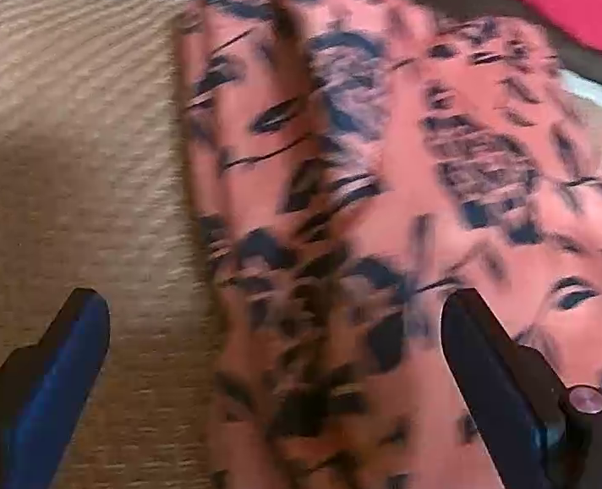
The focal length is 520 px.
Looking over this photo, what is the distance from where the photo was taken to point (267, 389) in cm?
18.3

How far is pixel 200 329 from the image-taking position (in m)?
0.22

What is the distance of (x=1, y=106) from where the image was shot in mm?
213

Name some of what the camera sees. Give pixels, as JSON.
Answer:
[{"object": "floral garment", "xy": [410, 237]}]

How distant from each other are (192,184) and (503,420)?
0.605ft

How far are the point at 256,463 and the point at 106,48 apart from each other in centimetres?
21.7

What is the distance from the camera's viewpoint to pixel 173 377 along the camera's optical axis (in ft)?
0.67

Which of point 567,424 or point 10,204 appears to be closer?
point 567,424

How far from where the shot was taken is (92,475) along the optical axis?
0.18 meters

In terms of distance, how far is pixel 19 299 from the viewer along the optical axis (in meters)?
0.19

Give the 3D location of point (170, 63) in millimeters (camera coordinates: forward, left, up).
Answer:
(265, 71, 97)

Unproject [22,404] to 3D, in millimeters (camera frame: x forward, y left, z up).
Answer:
(73, 44, -28)

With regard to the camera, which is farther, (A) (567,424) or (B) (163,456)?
(B) (163,456)

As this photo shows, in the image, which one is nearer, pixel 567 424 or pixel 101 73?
pixel 567 424

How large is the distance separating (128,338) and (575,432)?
17.3 centimetres

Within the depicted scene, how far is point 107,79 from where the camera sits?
24.4cm

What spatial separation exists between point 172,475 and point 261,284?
8.6 cm

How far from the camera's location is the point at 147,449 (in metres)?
0.19
